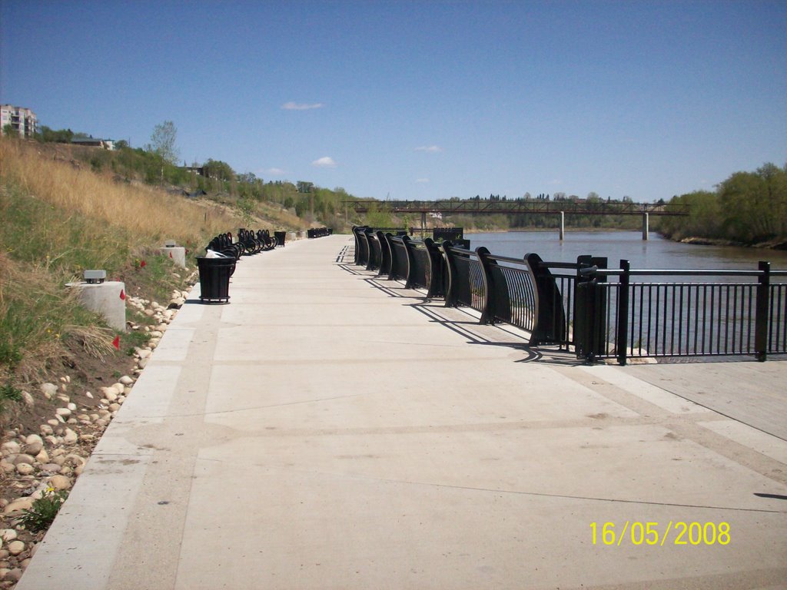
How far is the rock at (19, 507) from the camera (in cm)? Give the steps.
Opposite edges: (3, 511), (34, 499)
Physical size ≈ 21.6 cm
Size in pixels = √((34 − 3)² + (511 − 499)²) = 33 px
Focal length ≈ 770 px
Distance = focal length × physical size / size in pixels = 770 × 21.6 / 33 = 504.0 cm
